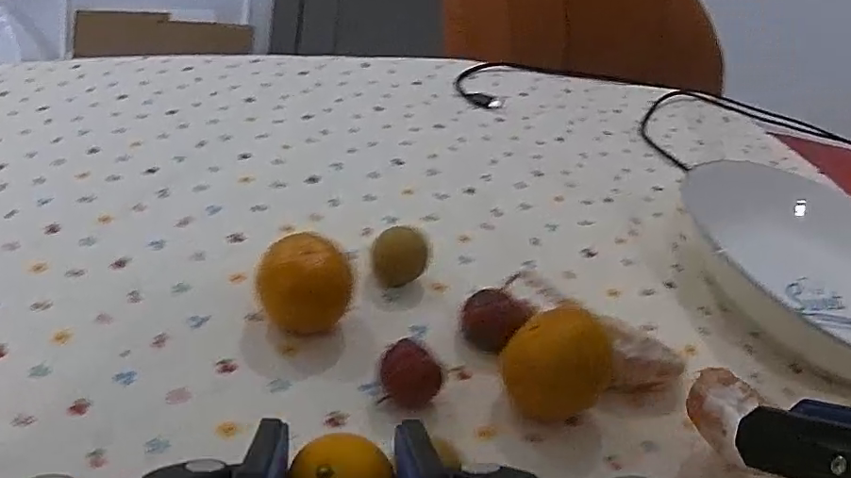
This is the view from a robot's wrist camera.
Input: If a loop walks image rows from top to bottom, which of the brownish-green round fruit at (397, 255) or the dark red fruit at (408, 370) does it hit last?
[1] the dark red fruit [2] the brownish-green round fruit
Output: 1
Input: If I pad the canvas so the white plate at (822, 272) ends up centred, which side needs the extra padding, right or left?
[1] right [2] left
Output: 1
